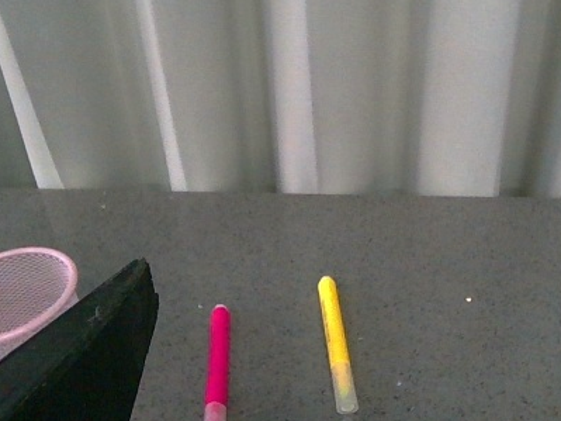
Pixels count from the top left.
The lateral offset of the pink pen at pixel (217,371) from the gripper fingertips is 0.09 meters to the left.
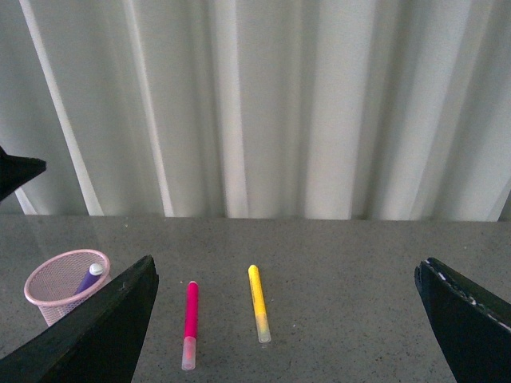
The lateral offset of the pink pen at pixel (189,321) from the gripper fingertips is 0.10 meters to the left.
